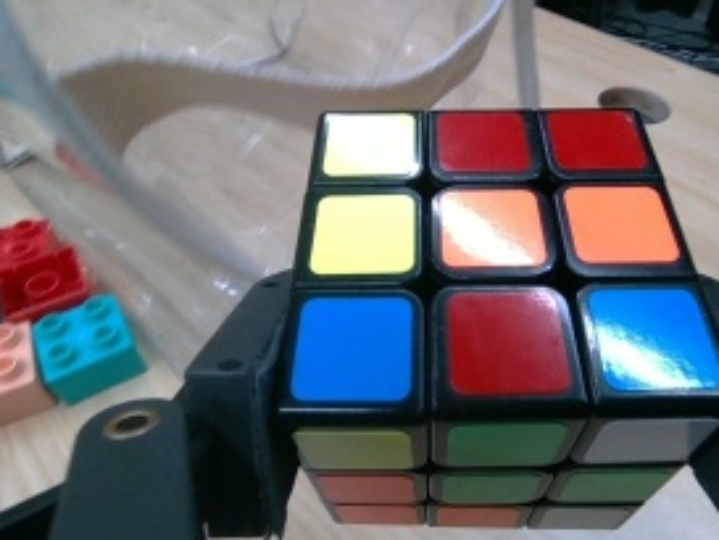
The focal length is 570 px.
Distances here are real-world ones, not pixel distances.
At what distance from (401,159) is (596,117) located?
34 mm

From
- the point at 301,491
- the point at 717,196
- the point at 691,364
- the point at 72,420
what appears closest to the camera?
the point at 691,364

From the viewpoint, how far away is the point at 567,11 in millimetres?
1688

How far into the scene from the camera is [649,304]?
72mm

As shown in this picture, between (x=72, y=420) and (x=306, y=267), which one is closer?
(x=306, y=267)

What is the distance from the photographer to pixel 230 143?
0.36 metres

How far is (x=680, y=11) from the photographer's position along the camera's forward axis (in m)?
1.86

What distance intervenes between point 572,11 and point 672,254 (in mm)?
1905

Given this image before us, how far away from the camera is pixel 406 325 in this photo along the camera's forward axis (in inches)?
2.93

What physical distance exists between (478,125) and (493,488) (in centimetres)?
5.8

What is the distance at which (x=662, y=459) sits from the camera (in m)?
0.07

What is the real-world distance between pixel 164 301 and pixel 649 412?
9.55 inches

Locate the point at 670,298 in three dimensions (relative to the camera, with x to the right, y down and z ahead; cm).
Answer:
(4.1, 0.4, 7.2)

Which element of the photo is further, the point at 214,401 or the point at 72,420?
the point at 72,420

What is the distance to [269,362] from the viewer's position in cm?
7.1

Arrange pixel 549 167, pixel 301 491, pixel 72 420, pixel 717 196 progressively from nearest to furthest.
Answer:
pixel 549 167 < pixel 301 491 < pixel 72 420 < pixel 717 196

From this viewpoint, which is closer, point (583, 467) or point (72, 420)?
point (583, 467)

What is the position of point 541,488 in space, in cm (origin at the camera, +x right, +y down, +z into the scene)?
(2.8, 3.4, 8.5)

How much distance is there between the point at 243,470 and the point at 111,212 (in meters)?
0.28

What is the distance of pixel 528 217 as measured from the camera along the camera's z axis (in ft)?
0.27

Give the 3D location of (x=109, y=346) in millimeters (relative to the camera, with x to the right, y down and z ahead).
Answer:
(-96, 30, 235)

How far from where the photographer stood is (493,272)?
0.254 feet

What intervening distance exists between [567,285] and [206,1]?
508mm
